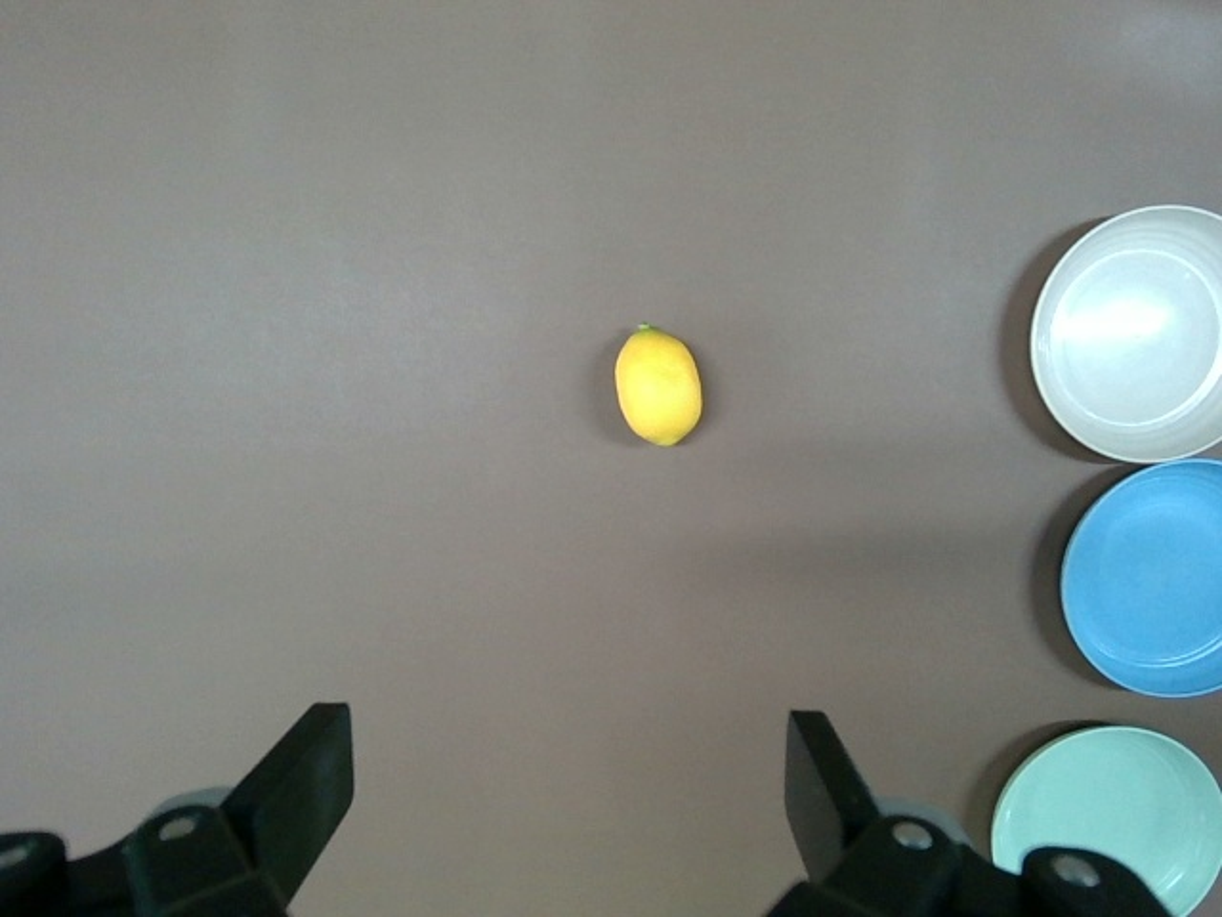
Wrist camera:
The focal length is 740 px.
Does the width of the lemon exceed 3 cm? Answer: yes
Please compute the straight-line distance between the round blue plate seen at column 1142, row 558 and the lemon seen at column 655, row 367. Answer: Just about 43.8 cm.
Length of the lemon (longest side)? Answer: Approximately 8.9 cm.
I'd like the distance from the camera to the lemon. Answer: It's about 53.9 cm away.
